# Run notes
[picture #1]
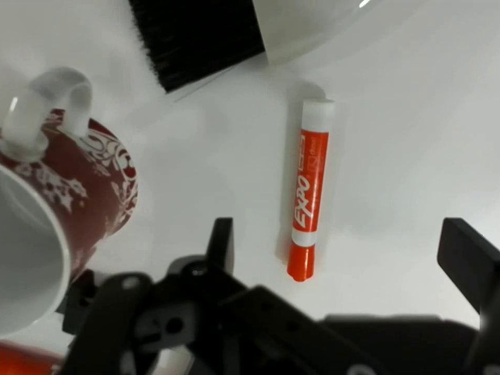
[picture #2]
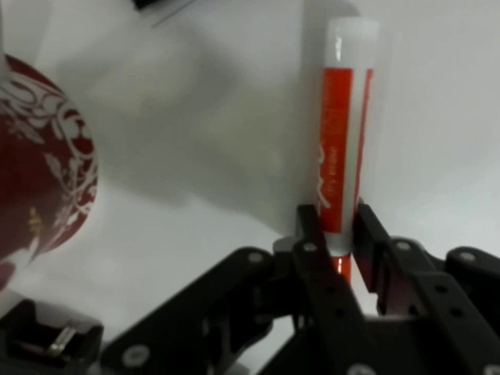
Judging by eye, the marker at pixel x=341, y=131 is 14 cm from the camera.
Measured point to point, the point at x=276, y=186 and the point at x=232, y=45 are 6 cm apart.
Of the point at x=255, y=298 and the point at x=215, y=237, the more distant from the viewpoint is the point at x=215, y=237.
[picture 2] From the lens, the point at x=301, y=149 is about 16 cm away.
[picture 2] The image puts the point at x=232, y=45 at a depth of 15 cm.
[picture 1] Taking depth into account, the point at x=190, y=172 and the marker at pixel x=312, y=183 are 8 cm apart.
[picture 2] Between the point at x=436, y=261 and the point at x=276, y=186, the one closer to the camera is the point at x=436, y=261.
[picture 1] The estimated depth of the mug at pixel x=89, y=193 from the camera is 19 cm.
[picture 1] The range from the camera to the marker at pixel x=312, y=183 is 23 cm.
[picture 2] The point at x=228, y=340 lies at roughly 11 cm from the camera.
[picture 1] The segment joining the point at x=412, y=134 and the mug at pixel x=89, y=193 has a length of 19 cm.
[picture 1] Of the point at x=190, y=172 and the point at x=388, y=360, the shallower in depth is the point at x=388, y=360.
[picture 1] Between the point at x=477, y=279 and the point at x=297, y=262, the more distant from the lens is the point at x=297, y=262.
